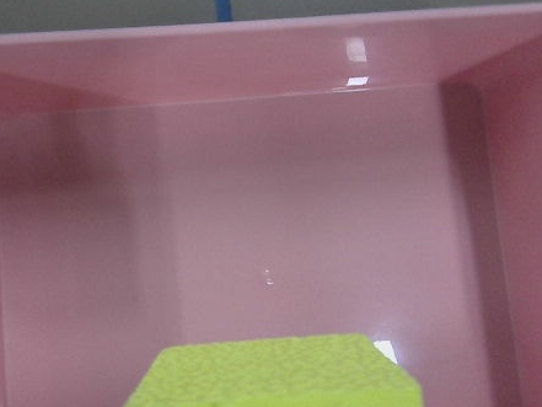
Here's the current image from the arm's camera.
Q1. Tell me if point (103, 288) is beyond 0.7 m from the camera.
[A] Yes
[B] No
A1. B

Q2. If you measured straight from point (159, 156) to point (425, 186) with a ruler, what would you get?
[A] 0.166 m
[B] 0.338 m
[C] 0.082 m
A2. A

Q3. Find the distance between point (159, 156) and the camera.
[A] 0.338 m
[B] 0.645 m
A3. A

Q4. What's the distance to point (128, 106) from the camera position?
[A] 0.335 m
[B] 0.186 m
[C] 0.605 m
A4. A

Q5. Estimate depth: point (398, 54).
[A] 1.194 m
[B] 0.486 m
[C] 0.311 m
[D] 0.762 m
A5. C

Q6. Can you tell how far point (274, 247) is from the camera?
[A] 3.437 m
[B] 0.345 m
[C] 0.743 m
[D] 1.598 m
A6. B

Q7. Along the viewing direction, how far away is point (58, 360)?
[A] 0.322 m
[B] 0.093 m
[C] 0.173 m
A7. A

